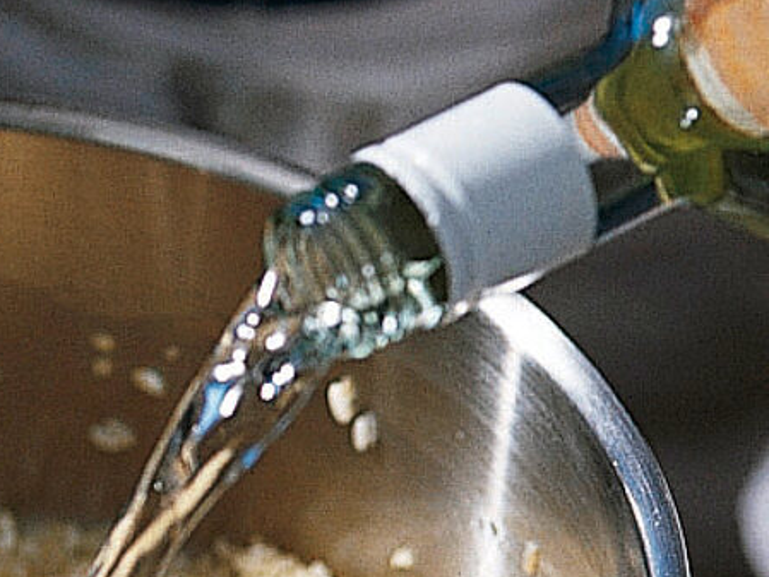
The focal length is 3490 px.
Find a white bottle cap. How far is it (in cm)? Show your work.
Pixel: (494, 187)
Endpoints: (422, 122), (576, 255)
Size in pixels = √((576 − 422)² + (255 − 122)²) = 203 px
Physical size ≈ 3.2 cm
Distance from the camera = focal length × physical size ÷ size in pixels = 3490 × 3.2 ÷ 203 = 55.0 cm
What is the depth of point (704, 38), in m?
0.589
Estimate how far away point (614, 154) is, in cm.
58.2
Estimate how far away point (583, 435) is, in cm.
71.3
